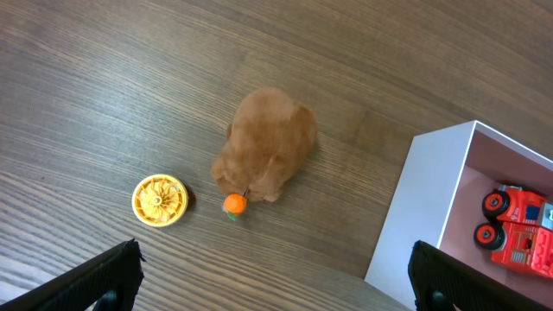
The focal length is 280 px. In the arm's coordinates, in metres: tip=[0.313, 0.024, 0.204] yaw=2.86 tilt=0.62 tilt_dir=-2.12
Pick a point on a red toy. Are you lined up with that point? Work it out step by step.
Red toy: pixel (515, 234)
Going straight down, the gripper lands at: (239, 214)
Offset right in the picture ≈ 0.314 m
Offset up in the picture ≈ -0.023 m
Picture right, in the arm's axes = (cos(yaw), sin(yaw)) = (cos(2.86), sin(2.86)) = (-0.961, 0.278)
Picture up, in the arm's axes = (-sin(yaw), cos(yaw)) = (-0.278, -0.961)
Move = offset right × picture right + offset up × picture up = 0.314 × (-0.961, 0.278) + (-0.023) × (-0.278, -0.961) = (-0.295, 0.109) m
New position = tip + move = (0.313, 0.024) + (-0.295, 0.109) = (0.018, 0.133) m
Length of the move = √((-0.295)² + 0.109²) = 0.314 m
Lined up (within 0.02 m)? 0.314 ≥ 0.02, so no
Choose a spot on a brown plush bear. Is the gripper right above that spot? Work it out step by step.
Brown plush bear: pixel (271, 130)
Going straight down, the gripper lands at: (239, 214)
Offset right in the picture ≈ 0.020 m
Offset up in the picture ≈ 0.074 m
Picture right, in the arm's axes = (cos(yaw), sin(yaw)) = (cos(2.86), sin(2.86)) = (-0.961, 0.278)
Picture up, in the arm's axes = (-sin(yaw), cos(yaw)) = (-0.278, -0.961)
Move = offset right × picture right + offset up × picture up = 0.020 × (-0.961, 0.278) + 0.074 × (-0.278, -0.961) = (-0.040, -0.066) m
New position = tip + move = (0.313, 0.024) + (-0.040, -0.066) = (0.273, -0.042) m
Length of the move = √((-0.040)² + (-0.066)²) = 0.077 m
Lined up (within 0.02 m)? 0.077 ≥ 0.02, so no
